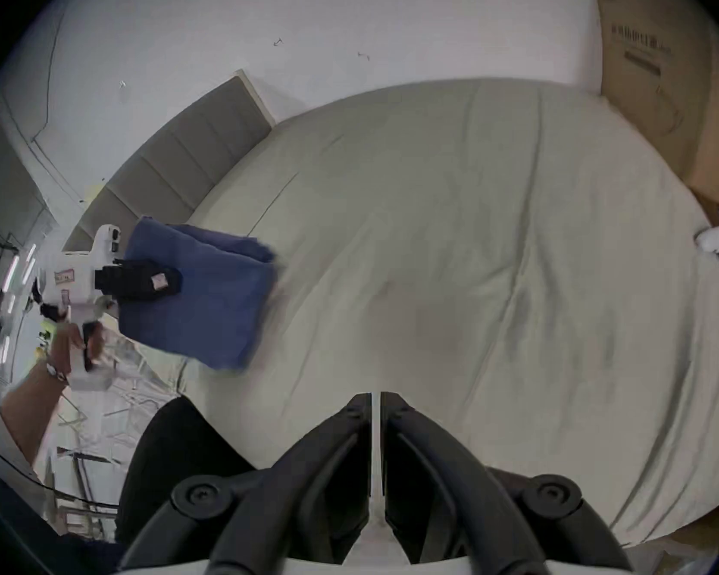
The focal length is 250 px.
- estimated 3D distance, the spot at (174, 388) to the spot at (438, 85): 119 centimetres
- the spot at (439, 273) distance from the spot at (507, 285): 8 centimetres
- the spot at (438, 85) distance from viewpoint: 70 centimetres
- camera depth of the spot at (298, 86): 88 centimetres
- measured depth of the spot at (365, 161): 47 centimetres
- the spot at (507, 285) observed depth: 23 centimetres
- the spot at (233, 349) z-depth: 31 centimetres
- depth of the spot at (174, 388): 33 centimetres
